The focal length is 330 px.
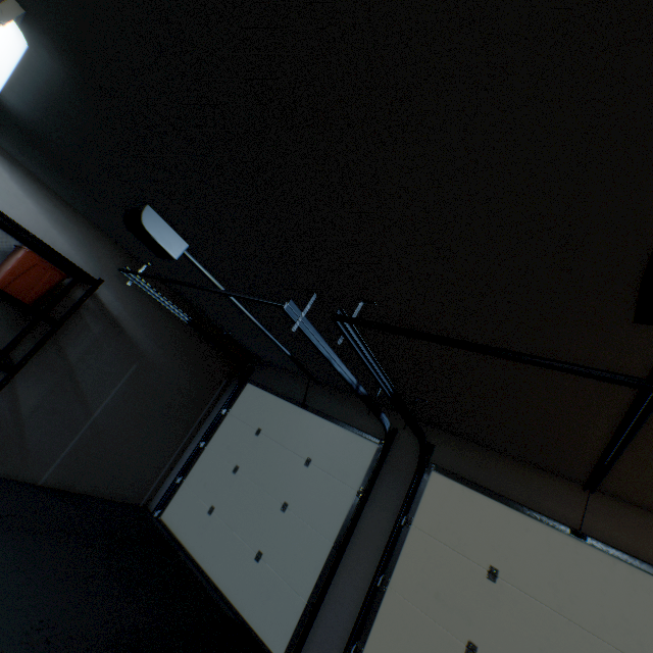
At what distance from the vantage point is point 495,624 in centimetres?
240

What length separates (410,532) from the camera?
2953 mm

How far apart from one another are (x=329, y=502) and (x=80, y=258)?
3.59 m

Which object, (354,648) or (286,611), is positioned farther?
(286,611)

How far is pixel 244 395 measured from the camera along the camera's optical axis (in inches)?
189

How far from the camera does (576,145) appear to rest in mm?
757

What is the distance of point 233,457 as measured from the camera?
4262 millimetres

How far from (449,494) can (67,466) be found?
404 cm

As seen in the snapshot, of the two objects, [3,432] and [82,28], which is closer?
[82,28]

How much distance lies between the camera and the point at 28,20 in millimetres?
1322

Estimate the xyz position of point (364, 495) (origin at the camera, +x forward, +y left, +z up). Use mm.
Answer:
(3242, -380, -1677)

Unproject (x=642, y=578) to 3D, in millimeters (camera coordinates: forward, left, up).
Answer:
(2227, -2154, -1715)

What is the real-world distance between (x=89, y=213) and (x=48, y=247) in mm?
641

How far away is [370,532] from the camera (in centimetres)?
311

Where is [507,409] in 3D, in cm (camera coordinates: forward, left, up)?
(214, -119, -55)

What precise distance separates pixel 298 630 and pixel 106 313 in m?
3.65

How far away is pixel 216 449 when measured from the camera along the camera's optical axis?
14.6ft

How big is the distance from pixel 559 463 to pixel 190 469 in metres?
4.23

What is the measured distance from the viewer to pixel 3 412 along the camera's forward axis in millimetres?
3113

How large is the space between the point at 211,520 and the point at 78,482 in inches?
61.8

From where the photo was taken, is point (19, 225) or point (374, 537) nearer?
point (19, 225)

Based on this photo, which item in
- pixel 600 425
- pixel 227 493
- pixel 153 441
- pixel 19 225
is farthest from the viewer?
pixel 153 441

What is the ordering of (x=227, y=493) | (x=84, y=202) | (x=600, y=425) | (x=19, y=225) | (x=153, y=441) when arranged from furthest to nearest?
(x=153, y=441), (x=227, y=493), (x=84, y=202), (x=19, y=225), (x=600, y=425)
